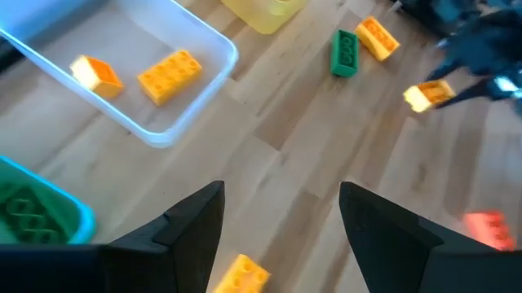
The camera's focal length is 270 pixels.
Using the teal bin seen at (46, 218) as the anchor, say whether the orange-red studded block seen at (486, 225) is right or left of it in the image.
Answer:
right
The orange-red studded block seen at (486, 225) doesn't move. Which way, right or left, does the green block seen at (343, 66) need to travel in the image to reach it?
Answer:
right
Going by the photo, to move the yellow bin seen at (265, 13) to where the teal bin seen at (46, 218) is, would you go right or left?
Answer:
left
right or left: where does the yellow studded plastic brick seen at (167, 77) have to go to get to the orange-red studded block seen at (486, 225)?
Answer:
right
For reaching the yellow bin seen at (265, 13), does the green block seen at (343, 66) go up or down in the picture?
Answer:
up
